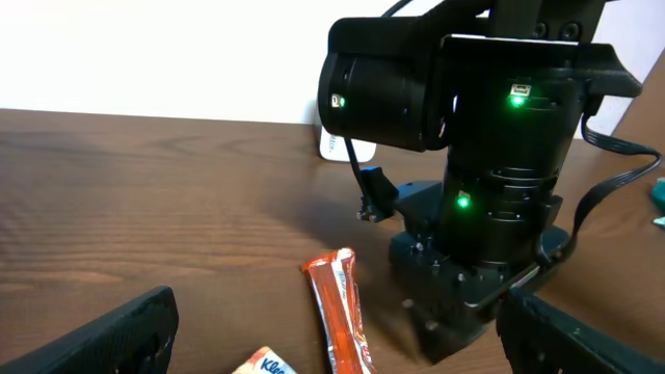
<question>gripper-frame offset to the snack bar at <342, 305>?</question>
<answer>0.7 cm right; 13.7 cm down; 13.6 cm forward.</answer>
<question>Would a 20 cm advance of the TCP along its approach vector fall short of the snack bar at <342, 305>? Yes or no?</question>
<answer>No.</answer>
